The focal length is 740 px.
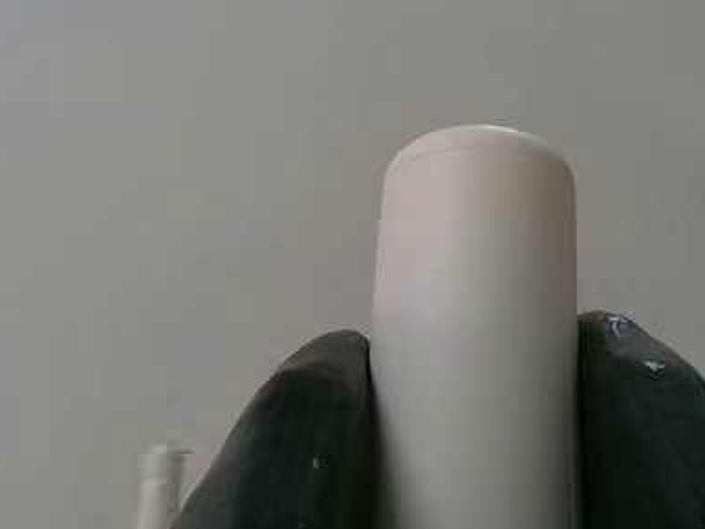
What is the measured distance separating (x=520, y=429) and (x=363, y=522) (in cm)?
1.9

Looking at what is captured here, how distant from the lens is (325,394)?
72 mm

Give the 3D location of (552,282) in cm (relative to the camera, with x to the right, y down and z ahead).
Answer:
(2.3, 0.2, 8.5)

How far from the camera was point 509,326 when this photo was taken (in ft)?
0.27

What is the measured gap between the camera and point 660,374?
72 millimetres

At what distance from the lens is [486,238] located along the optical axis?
0.09 metres

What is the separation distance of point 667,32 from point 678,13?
0.117 ft

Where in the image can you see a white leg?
[477, 416]

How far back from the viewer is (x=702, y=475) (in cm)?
6.0

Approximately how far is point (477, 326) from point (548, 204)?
1.9 cm

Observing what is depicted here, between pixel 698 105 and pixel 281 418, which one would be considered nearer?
pixel 281 418

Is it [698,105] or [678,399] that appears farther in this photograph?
[698,105]

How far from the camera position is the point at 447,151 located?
0.09 metres

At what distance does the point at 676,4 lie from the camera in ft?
2.77

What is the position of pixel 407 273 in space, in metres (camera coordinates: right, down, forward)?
(0.007, 0.001, 0.087)

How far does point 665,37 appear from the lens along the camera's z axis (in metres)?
0.82
